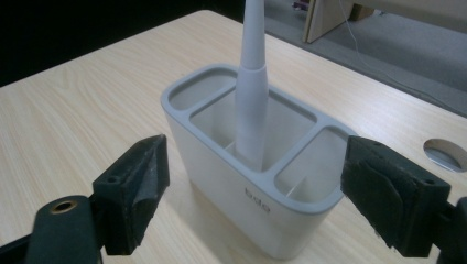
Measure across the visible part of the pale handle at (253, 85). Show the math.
Physical size ≈ 2.1 cm
Opposite edges: (236, 85), (268, 85)
Size in the image = 268 - 236 = 32 px
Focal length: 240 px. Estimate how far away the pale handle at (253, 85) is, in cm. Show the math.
Depth = focal length × physical size / size in the image = 240 × 2.1 / 32 = 15.8 cm
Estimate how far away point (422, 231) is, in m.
0.066
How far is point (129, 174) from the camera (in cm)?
6.7
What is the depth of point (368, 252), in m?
0.215
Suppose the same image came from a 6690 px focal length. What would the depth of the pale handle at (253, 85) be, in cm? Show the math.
Depth = focal length × physical size / size in the image = 6690 × 2.1 / 32 = 439.0 cm
